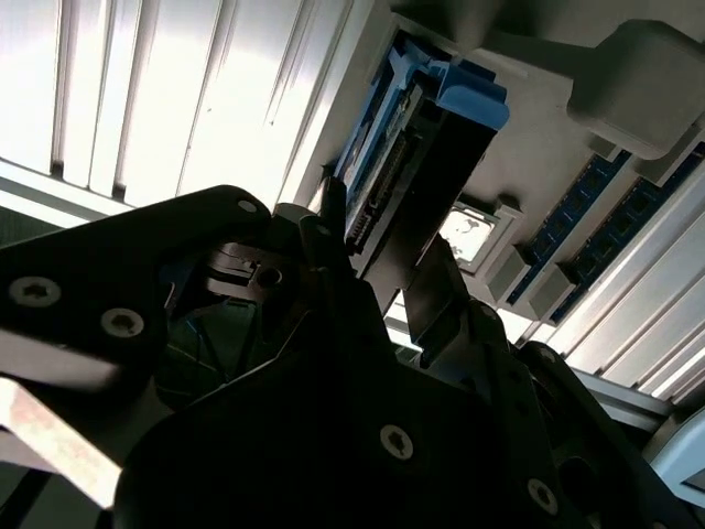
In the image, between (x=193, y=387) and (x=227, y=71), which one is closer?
(x=227, y=71)

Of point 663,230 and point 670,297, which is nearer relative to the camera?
point 663,230

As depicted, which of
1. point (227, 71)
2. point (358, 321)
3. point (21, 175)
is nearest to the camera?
point (358, 321)

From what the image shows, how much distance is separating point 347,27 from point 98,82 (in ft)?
0.489

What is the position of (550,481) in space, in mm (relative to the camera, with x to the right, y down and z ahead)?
(33, 36, 71)

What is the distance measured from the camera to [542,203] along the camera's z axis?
28.0 centimetres

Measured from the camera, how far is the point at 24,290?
6.4 centimetres

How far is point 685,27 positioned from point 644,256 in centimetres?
14.8

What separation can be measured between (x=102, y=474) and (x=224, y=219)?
5.5 centimetres

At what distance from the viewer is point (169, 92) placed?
0.256 meters

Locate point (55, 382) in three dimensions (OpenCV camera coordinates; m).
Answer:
(-0.044, 0.018, 0.064)

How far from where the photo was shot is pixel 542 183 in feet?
0.894

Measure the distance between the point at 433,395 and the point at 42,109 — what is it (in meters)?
0.295

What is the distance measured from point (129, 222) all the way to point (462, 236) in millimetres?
226

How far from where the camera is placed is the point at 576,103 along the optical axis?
0.409ft

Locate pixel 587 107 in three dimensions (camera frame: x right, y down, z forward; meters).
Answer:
(0.066, -0.043, 0.120)

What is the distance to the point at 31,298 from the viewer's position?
0.063m

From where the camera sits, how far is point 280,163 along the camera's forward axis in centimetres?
27.8

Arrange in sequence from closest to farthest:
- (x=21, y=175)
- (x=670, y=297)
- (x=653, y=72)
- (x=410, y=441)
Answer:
(x=410, y=441), (x=653, y=72), (x=21, y=175), (x=670, y=297)

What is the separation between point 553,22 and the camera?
22.7cm

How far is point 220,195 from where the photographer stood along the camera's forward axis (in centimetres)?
10.5

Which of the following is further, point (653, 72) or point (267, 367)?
point (653, 72)

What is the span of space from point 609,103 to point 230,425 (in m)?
0.121
